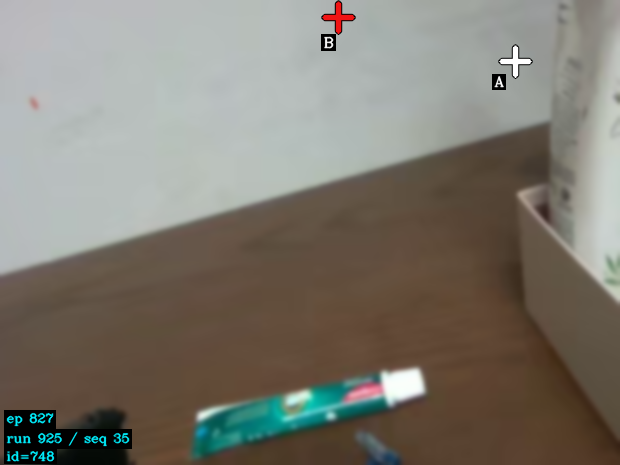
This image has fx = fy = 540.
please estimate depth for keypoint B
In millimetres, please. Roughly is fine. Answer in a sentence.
Keypoint B sits 542 mm from the camera.
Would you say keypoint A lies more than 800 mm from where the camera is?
no
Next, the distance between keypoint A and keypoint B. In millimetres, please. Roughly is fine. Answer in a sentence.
Measured point to point, keypoint A and keypoint B are 207 mm apart.
